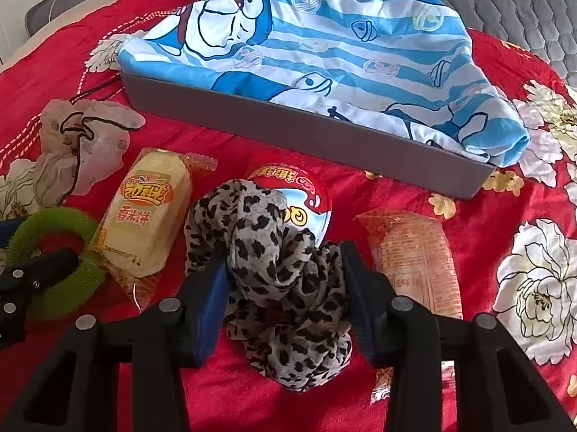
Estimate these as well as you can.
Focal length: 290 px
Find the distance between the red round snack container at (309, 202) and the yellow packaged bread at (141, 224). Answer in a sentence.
The direct distance between the red round snack container at (309, 202) and the yellow packaged bread at (141, 224) works out to 8.9 cm.
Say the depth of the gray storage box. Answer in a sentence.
The z-distance from the camera to the gray storage box is 17.1 cm.
